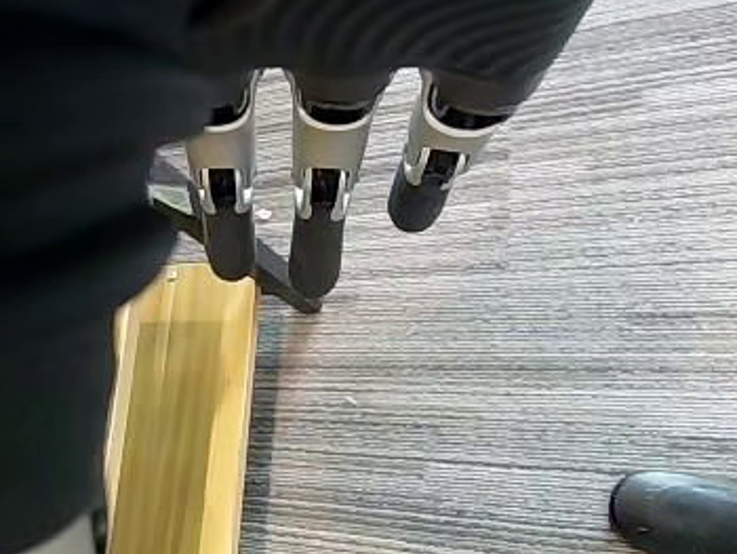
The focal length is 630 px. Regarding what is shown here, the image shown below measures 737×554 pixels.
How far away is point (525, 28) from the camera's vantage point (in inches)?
2.96

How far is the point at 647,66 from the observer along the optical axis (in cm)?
61.3

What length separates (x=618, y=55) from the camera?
62.2 centimetres

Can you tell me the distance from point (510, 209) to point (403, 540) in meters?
0.312

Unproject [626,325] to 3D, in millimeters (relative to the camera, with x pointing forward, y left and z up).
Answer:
(558, -208, -41)

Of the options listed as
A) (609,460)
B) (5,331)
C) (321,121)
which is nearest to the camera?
(5,331)

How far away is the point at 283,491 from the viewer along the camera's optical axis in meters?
0.598

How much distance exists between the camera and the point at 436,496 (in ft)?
1.836

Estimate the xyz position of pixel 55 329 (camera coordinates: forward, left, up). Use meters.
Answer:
(0.050, 0.026, -0.004)

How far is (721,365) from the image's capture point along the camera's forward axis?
533 mm

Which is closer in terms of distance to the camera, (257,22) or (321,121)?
(257,22)

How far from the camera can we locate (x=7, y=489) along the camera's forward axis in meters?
0.051

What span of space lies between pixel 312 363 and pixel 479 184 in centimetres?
23.4

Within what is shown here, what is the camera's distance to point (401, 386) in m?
0.595

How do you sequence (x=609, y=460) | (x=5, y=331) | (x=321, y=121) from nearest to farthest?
(x=5, y=331) < (x=321, y=121) < (x=609, y=460)

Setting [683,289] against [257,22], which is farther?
[683,289]

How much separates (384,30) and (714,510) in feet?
1.737

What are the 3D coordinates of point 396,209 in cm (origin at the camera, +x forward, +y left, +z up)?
(17.4, -0.7, 1.8)

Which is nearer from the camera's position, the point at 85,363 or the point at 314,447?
the point at 85,363

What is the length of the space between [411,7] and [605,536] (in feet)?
1.767

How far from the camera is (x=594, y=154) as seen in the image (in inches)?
23.75

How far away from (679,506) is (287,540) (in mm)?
322

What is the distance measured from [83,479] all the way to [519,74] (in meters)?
0.074
